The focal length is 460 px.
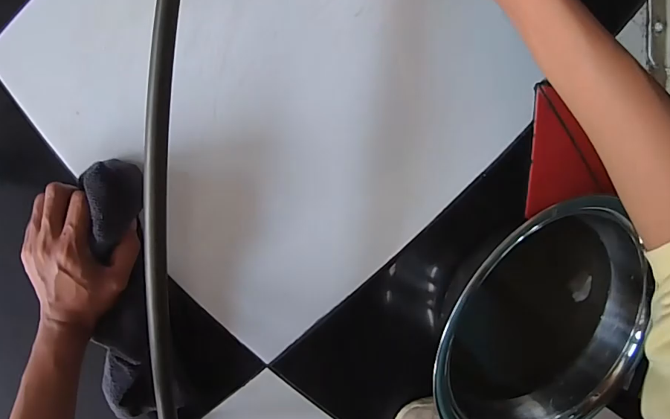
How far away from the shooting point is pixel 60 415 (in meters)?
0.283

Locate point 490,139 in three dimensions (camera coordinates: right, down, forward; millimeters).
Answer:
(150, -66, 423)

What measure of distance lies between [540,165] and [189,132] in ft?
1.103

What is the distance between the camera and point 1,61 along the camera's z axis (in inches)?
12.53

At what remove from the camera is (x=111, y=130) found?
35.0cm

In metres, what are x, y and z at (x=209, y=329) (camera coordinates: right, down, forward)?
(-0.117, 0.114, 0.410)

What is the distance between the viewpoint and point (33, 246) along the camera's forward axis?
31.1 centimetres

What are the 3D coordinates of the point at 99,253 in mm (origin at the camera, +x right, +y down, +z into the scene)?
(-184, 38, 325)

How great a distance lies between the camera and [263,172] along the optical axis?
38.6 cm

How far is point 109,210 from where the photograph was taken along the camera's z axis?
32.2 centimetres

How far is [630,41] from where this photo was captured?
42.8 cm

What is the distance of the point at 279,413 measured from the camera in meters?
0.440

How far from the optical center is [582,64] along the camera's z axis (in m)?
0.231
